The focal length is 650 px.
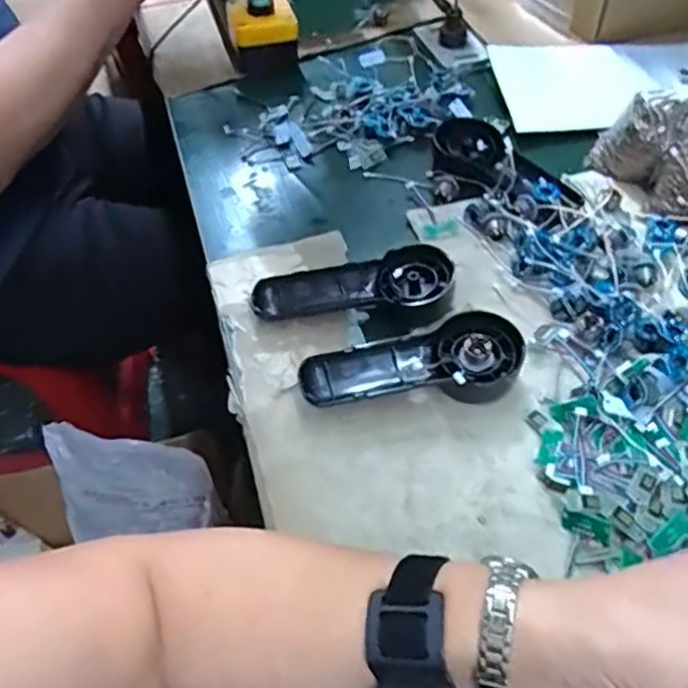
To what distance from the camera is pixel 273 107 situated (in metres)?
0.68

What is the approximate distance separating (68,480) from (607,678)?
725 mm

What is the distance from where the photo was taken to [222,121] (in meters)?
0.67

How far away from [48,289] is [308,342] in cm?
46.4

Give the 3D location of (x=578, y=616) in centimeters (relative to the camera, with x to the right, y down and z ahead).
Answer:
(9.5, 11.0, 26.1)

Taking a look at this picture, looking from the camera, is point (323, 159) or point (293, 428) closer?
point (293, 428)

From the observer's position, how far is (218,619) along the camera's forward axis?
313 millimetres

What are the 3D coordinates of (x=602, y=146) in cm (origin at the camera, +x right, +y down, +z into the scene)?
(23.7, -18.1, 59.3)

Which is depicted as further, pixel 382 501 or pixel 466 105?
pixel 466 105

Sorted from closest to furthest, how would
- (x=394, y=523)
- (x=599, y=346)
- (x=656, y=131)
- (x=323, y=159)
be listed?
1. (x=394, y=523)
2. (x=599, y=346)
3. (x=656, y=131)
4. (x=323, y=159)

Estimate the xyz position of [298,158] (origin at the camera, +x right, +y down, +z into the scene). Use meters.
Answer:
(-0.044, -0.179, 0.626)

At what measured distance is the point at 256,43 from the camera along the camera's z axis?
0.70 m

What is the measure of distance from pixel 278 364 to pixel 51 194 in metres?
0.47

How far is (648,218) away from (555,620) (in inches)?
15.76

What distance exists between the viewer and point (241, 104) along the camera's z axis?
689 mm

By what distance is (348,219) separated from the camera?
576 mm

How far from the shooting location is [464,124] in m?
0.61

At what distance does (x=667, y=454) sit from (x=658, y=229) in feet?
0.71

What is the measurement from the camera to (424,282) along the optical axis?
0.49m

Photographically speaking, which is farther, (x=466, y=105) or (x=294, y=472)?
(x=466, y=105)

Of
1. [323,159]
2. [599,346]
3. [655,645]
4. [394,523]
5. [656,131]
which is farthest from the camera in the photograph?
[323,159]

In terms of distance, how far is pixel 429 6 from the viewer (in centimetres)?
83.0

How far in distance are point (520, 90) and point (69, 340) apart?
2.139ft
